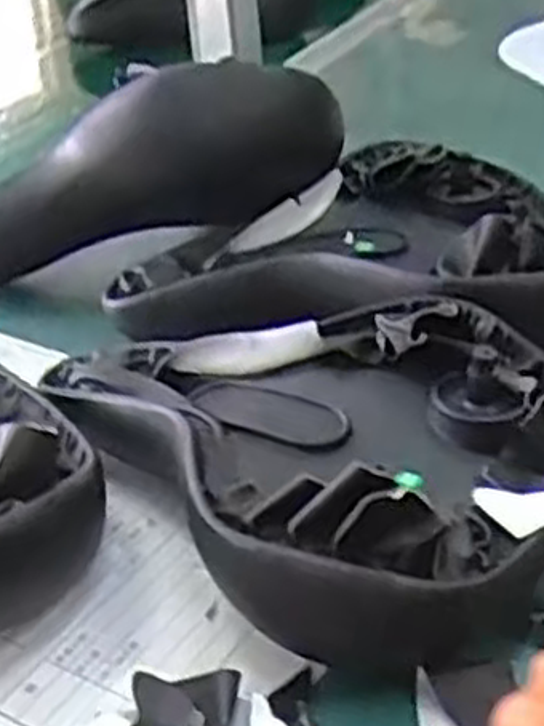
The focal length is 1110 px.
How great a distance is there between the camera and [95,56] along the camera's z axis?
1.13 metres

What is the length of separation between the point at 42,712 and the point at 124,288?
0.26 metres

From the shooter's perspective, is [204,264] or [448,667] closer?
[448,667]

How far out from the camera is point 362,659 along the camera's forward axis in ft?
1.28

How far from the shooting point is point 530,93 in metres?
0.97

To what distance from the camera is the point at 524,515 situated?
420mm

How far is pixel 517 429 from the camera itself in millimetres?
449

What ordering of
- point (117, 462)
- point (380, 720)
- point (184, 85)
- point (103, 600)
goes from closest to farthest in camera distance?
point (380, 720) < point (103, 600) < point (117, 462) < point (184, 85)

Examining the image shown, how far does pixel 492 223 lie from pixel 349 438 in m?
0.14

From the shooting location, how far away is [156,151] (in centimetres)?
61.4

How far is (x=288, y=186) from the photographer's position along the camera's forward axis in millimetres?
624

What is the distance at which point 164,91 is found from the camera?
58.9cm

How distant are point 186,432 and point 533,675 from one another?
0.23m

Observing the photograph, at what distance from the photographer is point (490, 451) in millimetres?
451

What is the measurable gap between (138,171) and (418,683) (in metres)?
0.35

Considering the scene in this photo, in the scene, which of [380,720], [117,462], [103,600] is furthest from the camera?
[117,462]

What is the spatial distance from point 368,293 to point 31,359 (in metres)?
0.20

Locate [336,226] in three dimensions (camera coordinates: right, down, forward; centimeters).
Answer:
(3.6, -7.5, 61.9)

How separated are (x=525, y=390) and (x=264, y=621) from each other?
0.15 meters

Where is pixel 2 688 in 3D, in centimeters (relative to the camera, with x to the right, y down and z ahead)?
(-10.1, 12.2, 40.8)

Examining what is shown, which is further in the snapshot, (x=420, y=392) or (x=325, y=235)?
(x=325, y=235)

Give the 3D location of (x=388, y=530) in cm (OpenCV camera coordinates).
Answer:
(4.1, 5.9, 38.5)

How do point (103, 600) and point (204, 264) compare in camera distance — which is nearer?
point (103, 600)
